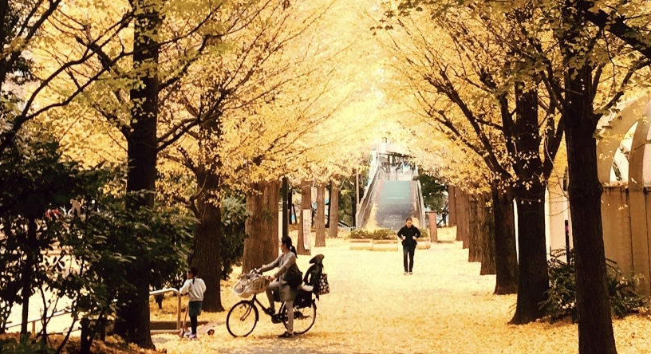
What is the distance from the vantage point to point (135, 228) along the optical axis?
765 centimetres

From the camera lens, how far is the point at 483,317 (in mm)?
14365

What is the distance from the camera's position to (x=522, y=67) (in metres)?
6.36

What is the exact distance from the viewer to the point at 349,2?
15.4 metres

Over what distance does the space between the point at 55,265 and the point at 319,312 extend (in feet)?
32.0

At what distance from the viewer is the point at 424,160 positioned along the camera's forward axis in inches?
1315

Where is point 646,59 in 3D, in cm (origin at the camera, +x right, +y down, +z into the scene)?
(356, -130, 757)

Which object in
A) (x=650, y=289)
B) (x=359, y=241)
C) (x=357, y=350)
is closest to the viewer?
(x=357, y=350)

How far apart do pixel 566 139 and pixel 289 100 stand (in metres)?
7.68

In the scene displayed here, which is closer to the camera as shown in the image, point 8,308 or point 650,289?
point 8,308

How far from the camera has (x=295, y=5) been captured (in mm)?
13956

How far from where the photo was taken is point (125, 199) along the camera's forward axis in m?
8.54

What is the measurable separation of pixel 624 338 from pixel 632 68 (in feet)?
16.3

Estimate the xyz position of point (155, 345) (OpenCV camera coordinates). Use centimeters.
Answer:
(-275, 274, 1129)

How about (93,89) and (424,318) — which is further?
(424,318)

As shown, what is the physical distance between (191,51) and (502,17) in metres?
4.62

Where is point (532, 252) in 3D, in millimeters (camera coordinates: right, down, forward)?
(3809, 1386, 12585)

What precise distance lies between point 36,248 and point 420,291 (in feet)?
48.3

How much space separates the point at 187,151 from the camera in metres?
14.7

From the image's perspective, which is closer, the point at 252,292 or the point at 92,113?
the point at 92,113

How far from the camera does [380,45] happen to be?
13.9 metres

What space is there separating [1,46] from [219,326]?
835cm

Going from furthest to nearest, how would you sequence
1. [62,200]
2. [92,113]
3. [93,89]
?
[92,113]
[93,89]
[62,200]
